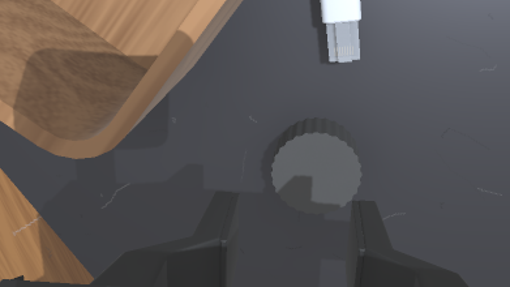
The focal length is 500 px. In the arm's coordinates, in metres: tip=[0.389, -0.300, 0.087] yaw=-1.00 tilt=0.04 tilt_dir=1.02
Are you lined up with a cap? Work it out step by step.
Cap: at (316, 166)
Spot straight below the gripper: (300, 156)
Gap right in the image ≈ 0.006 m
Gap up in the image ≈ -0.004 m
Image right, in the arm's axes = (cos(yaw), sin(yaw)) = (cos(-1.00), sin(-1.00)) = (0.540, -0.841)
Image up, in the arm's axes = (-sin(yaw), cos(yaw)) = (0.841, 0.540)
Move = gap right × image right + gap up × image up = 0.006 × (0.540, -0.841) + (-0.004) × (0.841, 0.540) = (0.000, -0.007) m
Goal = tip + move = (0.389, -0.300) + (0.000, -0.007) = (0.389, -0.307) m
Length of the move = √(0.000² + (-0.007)²) = 0.007 m
Lined up (within 0.02 m)? 0.007 < 0.02, so yes
